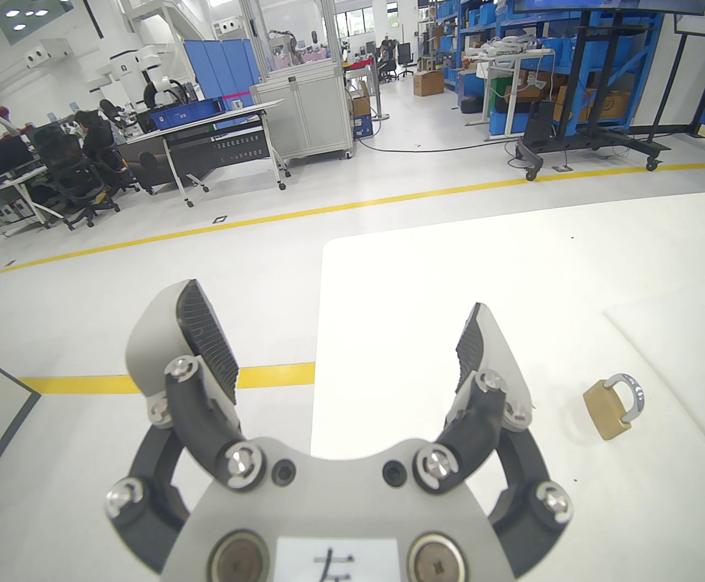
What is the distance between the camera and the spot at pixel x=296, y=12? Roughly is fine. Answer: 2.4 meters
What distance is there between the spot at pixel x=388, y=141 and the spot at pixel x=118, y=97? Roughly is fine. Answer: 3.9 meters
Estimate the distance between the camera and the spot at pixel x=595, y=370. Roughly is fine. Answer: 0.3 meters
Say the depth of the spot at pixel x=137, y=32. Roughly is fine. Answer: 4.6 meters
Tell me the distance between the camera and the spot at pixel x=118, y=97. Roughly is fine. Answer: 3.5 meters
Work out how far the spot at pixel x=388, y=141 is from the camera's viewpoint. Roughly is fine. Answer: 3.3 meters
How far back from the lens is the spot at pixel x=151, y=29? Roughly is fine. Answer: 4.7 meters
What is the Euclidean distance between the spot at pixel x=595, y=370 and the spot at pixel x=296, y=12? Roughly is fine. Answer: 3.7 meters
